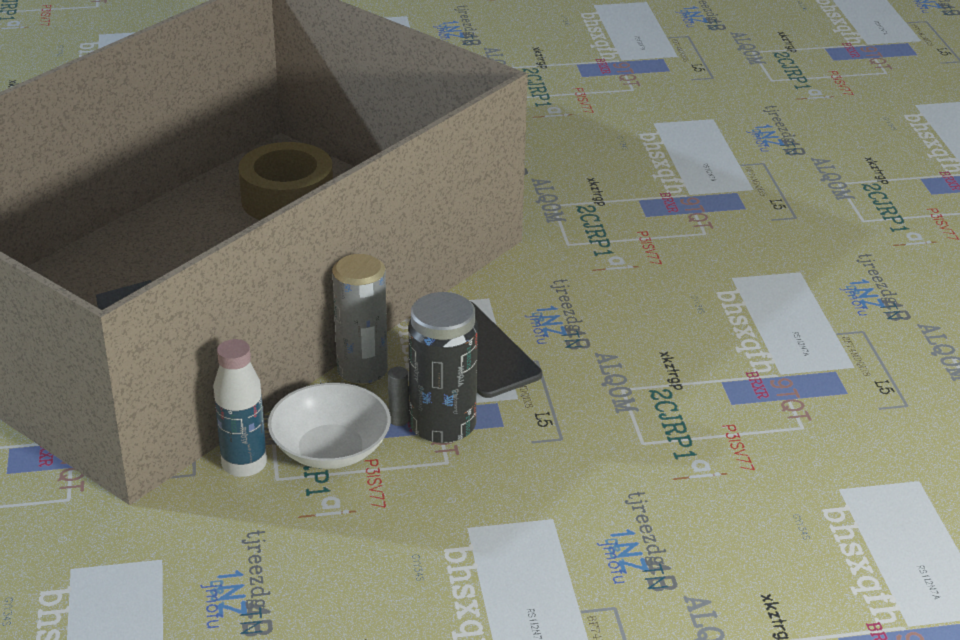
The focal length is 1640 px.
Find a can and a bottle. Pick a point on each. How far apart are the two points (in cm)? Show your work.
Can: at (360, 318), depth ~ 164.6 cm
Bottle: at (239, 410), depth ~ 153.5 cm
Gap across the image ~ 13.6 cm
Depth gap = 164.6 - 153.5 = 11.1 cm
Straight-line distance = sqrt(gap across the image**2 + depth gap**2) = sqrt(13.6**2 + 11.1**2) = 17.6 cm
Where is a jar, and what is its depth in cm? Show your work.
Pixel: (442, 367)
Opposite edges: (443, 292), (443, 442)
Size in pixels = 442 - 292 = 150 px
Actual size ~ 15.2 cm
Depth = focal length * actual size / size in pixels = 1640 * 15.2 / 150 = 166.2 cm
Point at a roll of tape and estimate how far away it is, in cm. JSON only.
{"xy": [281, 176], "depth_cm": 201.1}
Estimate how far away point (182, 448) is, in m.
1.577
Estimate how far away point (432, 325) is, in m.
1.543
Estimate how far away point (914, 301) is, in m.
1.836
